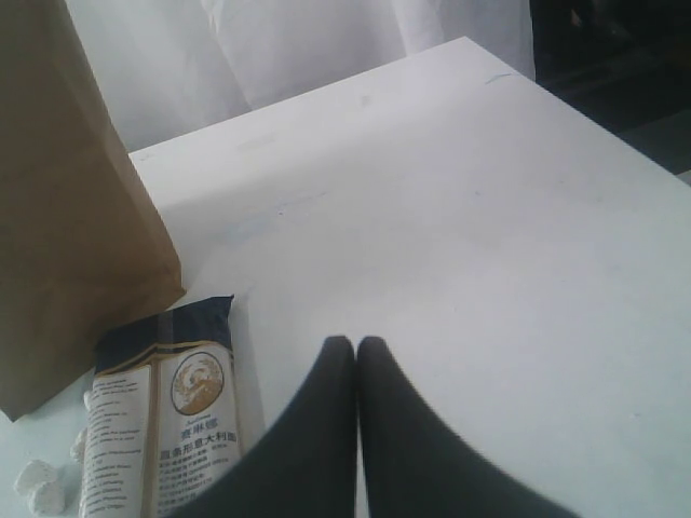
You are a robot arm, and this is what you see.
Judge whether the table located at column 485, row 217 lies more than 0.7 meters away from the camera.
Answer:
no
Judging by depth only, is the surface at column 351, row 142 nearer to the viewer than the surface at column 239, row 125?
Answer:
yes
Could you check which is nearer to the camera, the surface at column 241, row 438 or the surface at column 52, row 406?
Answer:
surface at column 241, row 438
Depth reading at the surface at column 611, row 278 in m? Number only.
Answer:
0.326
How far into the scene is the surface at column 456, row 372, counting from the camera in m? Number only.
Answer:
0.301
